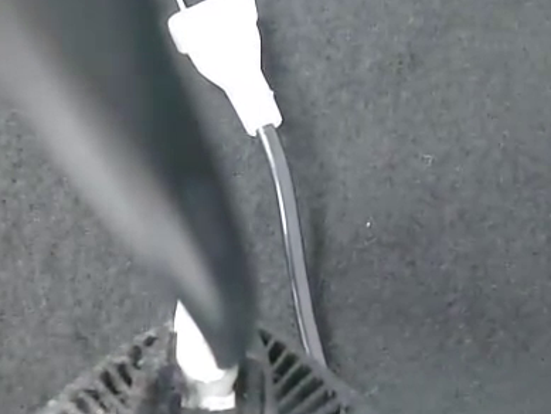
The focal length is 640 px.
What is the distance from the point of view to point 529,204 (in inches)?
6.94

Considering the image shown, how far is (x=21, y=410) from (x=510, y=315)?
0.135 metres

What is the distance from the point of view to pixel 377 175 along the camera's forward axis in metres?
0.177

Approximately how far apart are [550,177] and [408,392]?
6.8cm

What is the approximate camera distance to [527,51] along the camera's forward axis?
18.0 centimetres

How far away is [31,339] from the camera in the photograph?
0.175 metres

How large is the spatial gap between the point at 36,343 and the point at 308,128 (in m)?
0.096

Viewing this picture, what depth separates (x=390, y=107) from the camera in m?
0.179

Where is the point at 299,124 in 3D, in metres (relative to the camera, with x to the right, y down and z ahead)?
(0.007, -0.023, 0.179)

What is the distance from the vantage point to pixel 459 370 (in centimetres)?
17.2

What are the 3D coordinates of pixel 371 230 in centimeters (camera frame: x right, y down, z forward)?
(2.6, 0.6, 17.6)

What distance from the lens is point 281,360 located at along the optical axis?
107 mm

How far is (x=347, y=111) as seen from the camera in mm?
179

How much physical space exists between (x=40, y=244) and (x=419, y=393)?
112 mm

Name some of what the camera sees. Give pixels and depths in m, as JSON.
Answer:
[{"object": "small white plug", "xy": [206, 382], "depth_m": 0.109}, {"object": "loose white two-prong plug", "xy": [216, 37], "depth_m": 0.180}]
